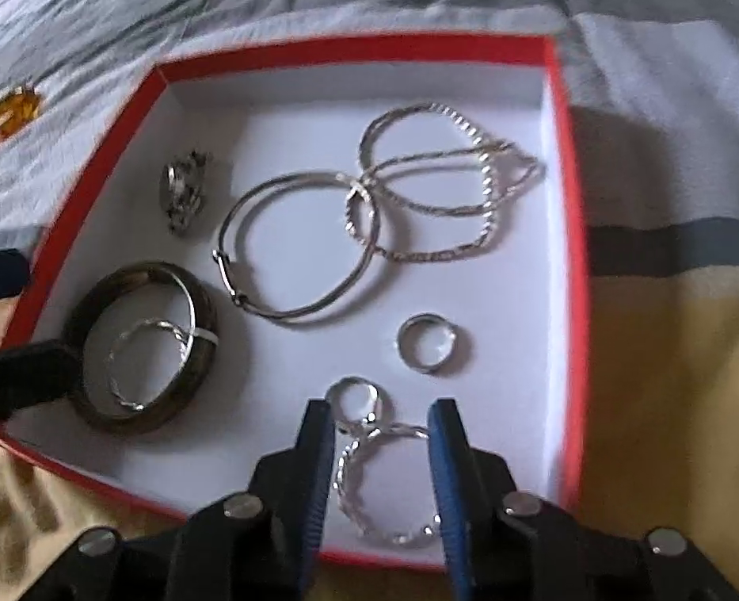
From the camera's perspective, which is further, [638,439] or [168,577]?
[638,439]

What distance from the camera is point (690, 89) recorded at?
0.663 feet

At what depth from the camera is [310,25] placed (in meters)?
0.28

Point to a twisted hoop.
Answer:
[385, 485]

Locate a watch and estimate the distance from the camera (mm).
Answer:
(186, 183), 206 mm

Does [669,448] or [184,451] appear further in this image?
[184,451]

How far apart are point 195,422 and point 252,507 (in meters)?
0.10

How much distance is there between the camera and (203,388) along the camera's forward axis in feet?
0.56

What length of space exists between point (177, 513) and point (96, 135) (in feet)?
0.82

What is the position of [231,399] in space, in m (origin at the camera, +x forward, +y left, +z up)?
(0.166, 0.049, -0.035)

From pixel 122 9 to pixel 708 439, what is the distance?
1.846 ft

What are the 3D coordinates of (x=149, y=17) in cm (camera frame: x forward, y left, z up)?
(35.4, 20.3, 25.5)

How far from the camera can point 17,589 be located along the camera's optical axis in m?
0.13

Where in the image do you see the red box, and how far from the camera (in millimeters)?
[569,198], 143 millimeters

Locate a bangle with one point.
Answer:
[300, 248]

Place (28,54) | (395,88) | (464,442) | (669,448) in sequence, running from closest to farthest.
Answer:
(464,442), (669,448), (395,88), (28,54)

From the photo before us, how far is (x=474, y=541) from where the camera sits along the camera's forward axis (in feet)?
0.24

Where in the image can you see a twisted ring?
(147, 359)

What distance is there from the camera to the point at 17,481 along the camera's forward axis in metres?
0.15

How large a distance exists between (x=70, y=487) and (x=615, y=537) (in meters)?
0.18

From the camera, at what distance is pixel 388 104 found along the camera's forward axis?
22.3cm

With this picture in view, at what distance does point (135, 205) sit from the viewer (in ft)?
0.72
